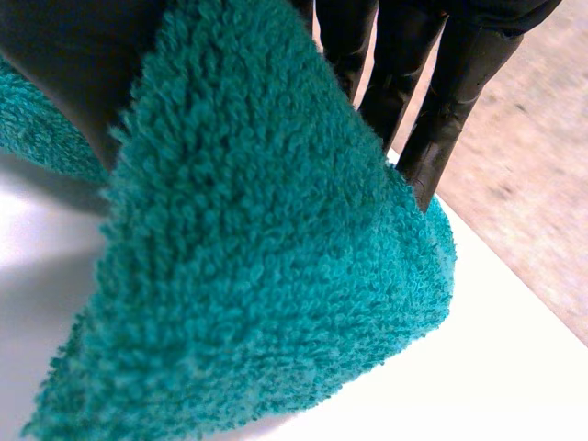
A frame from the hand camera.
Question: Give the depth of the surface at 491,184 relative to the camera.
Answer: That's 21.4 inches.

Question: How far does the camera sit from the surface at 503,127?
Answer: About 20.7 inches from the camera.

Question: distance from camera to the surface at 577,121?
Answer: The depth is 18.9 inches.

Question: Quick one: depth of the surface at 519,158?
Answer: It's about 20.5 inches away.

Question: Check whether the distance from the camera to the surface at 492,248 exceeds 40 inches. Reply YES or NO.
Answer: NO.

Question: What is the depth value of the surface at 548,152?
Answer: It's roughly 19.7 inches from the lens.

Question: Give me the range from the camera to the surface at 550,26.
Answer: It's about 19.0 inches away.

